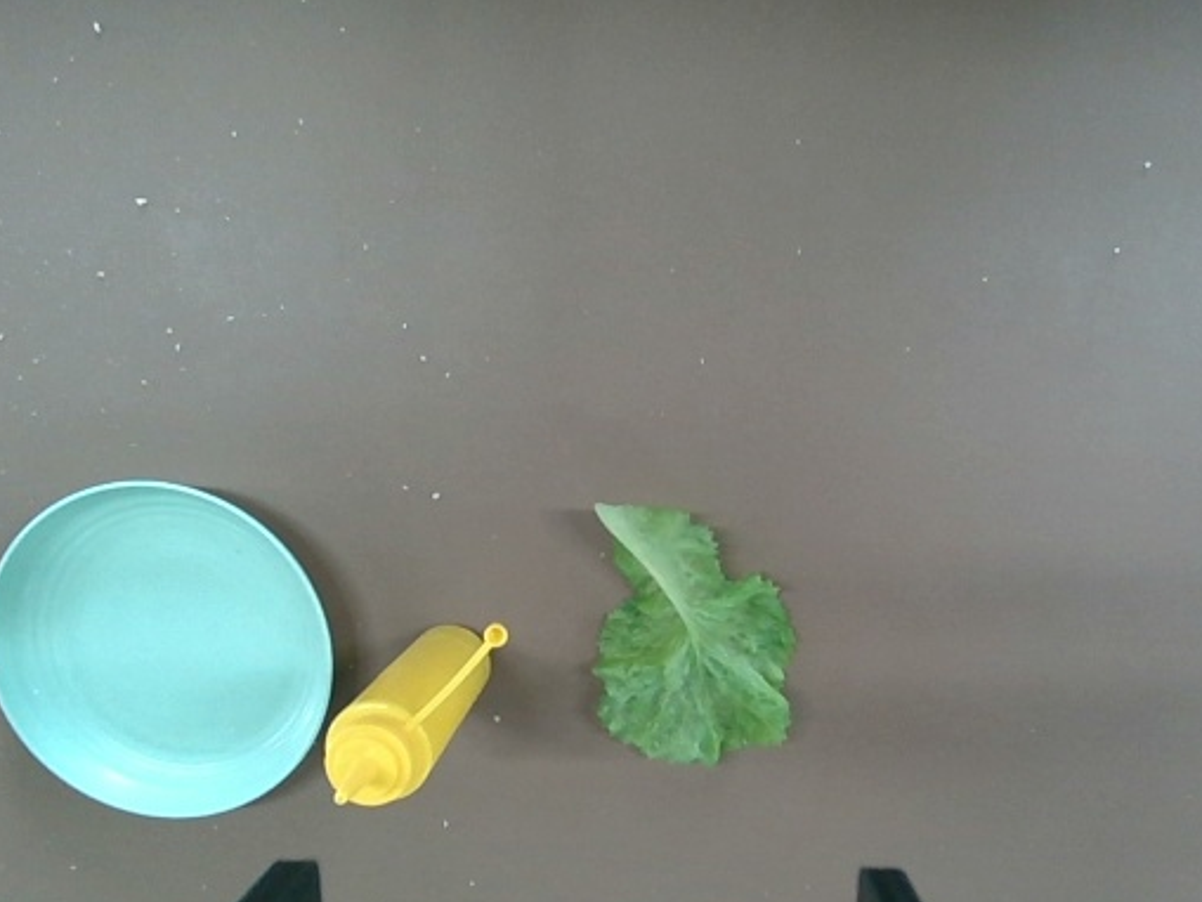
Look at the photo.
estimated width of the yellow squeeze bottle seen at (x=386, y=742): 4 cm
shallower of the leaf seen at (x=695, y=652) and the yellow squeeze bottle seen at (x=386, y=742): The yellow squeeze bottle
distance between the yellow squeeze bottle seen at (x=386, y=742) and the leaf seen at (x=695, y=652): 19 cm
